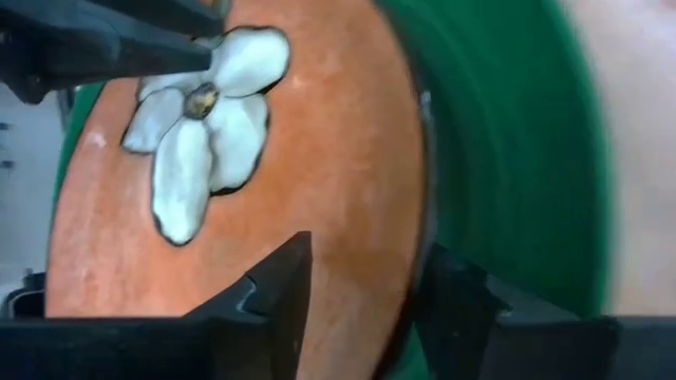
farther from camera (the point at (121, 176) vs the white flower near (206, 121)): the point at (121, 176)
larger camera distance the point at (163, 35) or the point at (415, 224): the point at (163, 35)
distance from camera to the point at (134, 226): 188mm
